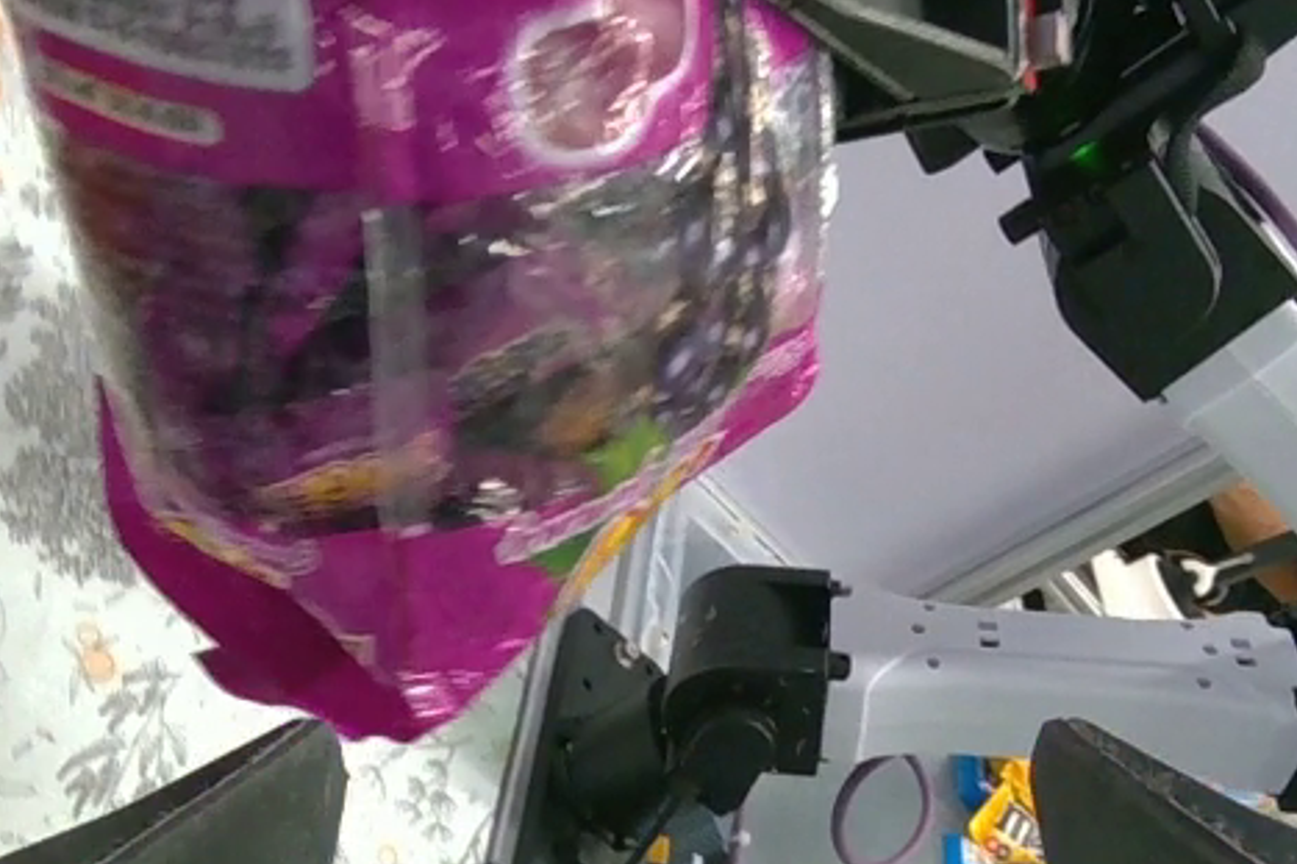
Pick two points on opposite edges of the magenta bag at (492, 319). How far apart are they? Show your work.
Physical size: about 11.1 cm
Opposite edges: (104, 319), (812, 319)
Size in pixels = 812 - 104 = 708 px
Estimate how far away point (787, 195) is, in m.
0.20
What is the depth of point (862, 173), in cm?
68.2
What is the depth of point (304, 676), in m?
0.19
